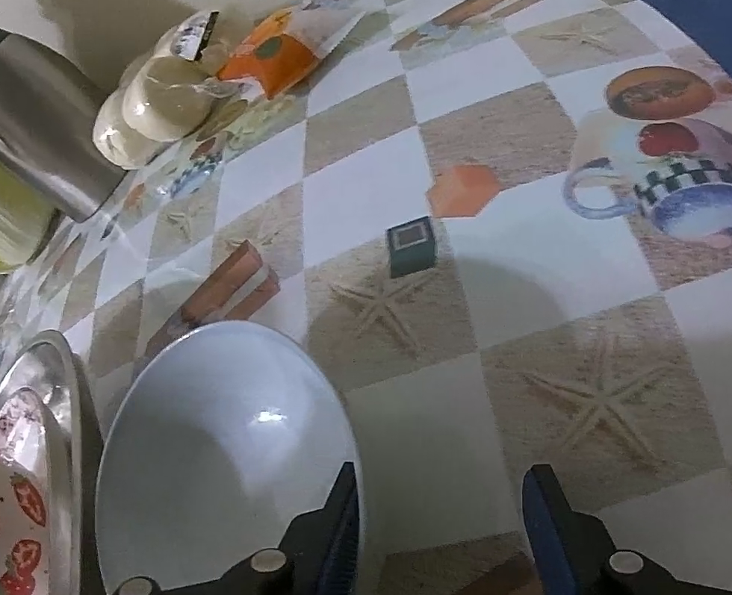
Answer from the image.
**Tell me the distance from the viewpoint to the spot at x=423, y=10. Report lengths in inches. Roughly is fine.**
12 in.

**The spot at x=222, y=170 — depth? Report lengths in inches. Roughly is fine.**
12 in.

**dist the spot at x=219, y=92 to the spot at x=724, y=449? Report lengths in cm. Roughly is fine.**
41 cm.

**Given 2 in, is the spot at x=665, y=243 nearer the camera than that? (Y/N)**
N.

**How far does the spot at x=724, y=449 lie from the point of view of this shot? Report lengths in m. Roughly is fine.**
0.10 m.

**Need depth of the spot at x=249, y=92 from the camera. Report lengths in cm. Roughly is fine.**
35 cm.

